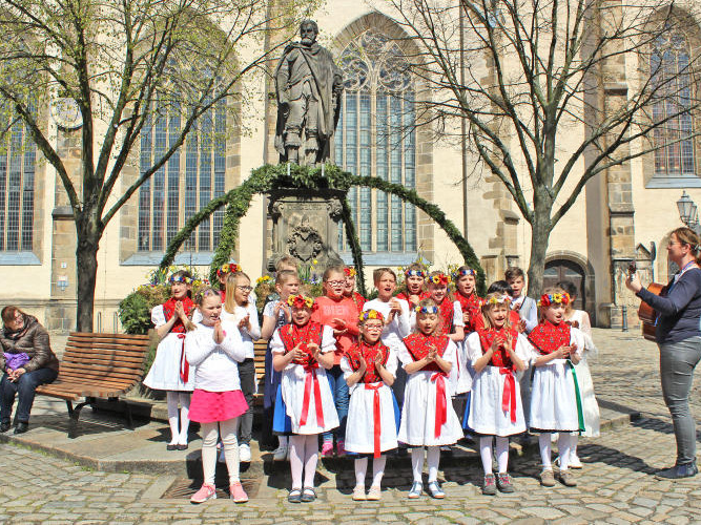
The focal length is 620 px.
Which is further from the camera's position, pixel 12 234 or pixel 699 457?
pixel 12 234

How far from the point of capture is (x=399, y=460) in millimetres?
4995

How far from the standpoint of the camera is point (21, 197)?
792 inches

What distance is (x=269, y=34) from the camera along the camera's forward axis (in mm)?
13877

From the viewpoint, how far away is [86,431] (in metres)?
6.06

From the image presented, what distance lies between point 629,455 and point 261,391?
3.36 meters

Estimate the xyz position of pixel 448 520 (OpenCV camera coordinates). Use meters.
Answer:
(0.59, 1.56, 3.72)

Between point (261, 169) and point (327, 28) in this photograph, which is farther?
point (327, 28)

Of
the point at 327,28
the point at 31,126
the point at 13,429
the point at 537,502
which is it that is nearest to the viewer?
the point at 537,502

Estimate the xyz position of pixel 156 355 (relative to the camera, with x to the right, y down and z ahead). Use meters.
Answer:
(-1.82, 0.87, 5.85)

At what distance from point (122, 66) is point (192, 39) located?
457 cm

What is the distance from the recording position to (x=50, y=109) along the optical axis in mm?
18744

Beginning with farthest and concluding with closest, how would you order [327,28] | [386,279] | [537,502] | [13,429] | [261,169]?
[327,28] > [261,169] > [13,429] > [386,279] > [537,502]

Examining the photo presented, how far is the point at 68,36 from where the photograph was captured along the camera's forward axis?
32.8ft

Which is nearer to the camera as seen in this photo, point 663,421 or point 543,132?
point 663,421

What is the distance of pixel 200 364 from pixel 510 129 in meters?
16.0

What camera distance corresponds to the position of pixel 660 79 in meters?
9.42

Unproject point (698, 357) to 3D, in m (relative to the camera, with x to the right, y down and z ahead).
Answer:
(2.53, 0.69, 4.44)

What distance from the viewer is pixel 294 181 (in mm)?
7467

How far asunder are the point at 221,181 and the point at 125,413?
1371 centimetres

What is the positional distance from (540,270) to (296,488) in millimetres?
5460

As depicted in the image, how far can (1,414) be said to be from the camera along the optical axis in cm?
623

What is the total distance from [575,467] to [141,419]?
4228mm
